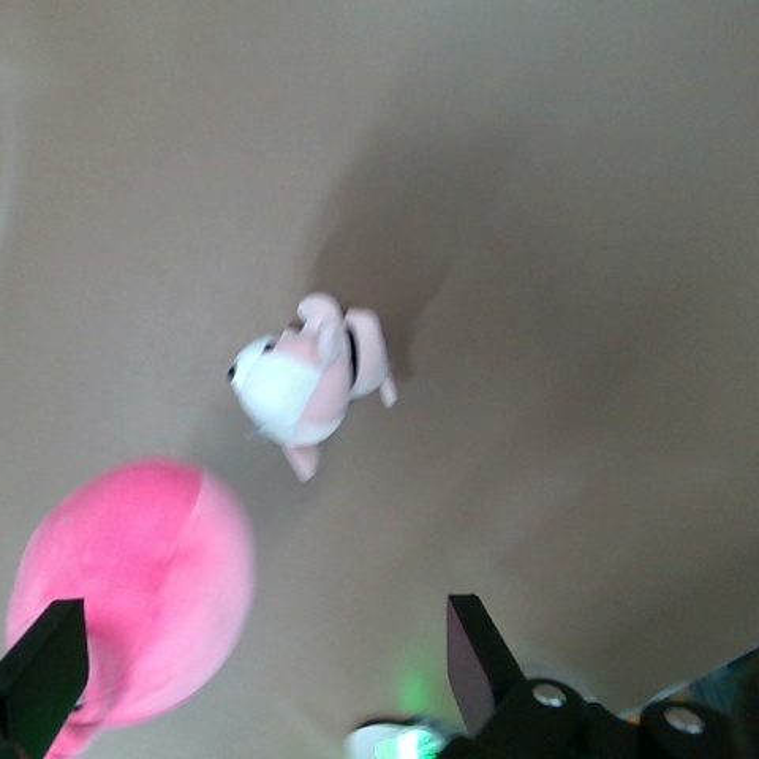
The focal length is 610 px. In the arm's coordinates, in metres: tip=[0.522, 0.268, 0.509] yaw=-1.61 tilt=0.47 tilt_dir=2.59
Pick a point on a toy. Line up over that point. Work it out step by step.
Toy: pixel (294, 380)
Going straight down, the gripper lands at: (417, 189)
Gap right in the picture ≈ -0.087 m
Gap up in the picture ≈ -0.141 m
Picture right, in the arm's axes = (cos(yaw), sin(yaw)) = (cos(-1.61), sin(-1.61)) = (-0.039, -0.999)
Picture up, in the arm's axes = (-sin(yaw), cos(yaw)) = (0.999, -0.039)
Move = gap right · picture right + gap up · picture up = -0.087 · (-0.039, -0.999) + (-0.141) · (0.999, -0.039) = (-0.137, 0.092) m
Target = tip + move = (0.522, 0.268) + (-0.137, 0.092) = (0.385, 0.360) m
Distance to move = √((-0.137)² + 0.092²) = 0.165 m
Lined up to begin with (within 0.02 m)? 0.165 ≥ 0.02, so no
